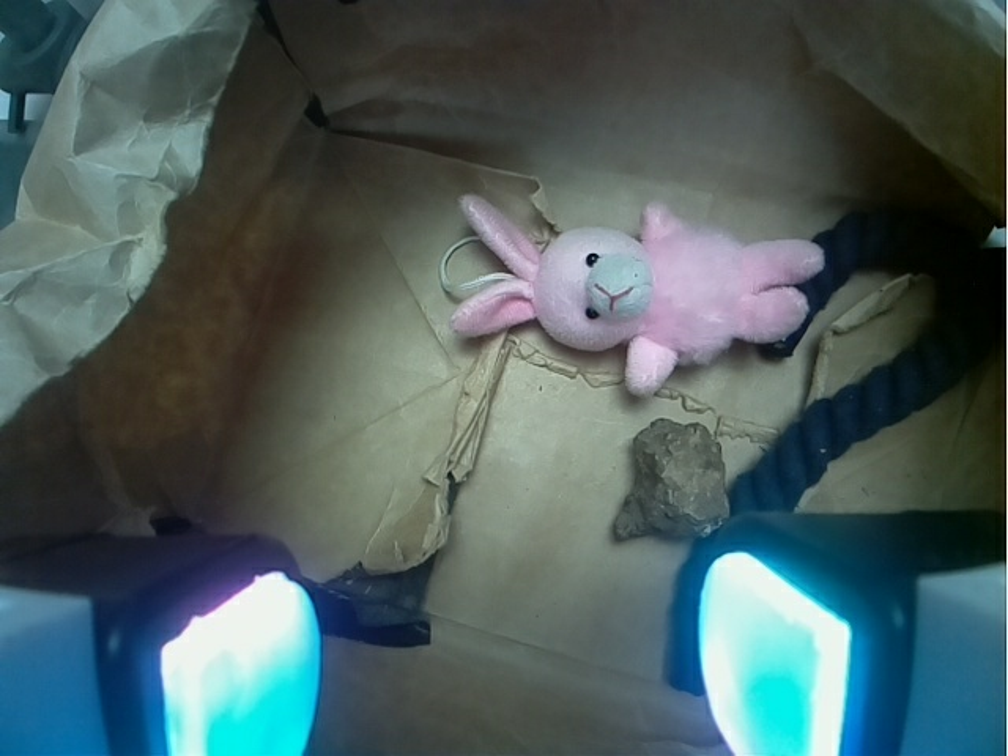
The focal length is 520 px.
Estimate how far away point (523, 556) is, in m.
0.17
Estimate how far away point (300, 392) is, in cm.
18.0
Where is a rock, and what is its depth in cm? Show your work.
Position in the image: (678, 500)
Opposite edges: (668, 419), (671, 535)
Size in pixels = sqrt((671 - 668)**2 + (535 - 419)**2) = 116 px
Real size ~ 3.4 cm
Distance = focal length * real size / size in pixels = 520 * 3.4 / 116 = 15.2 cm
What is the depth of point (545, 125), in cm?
17.5
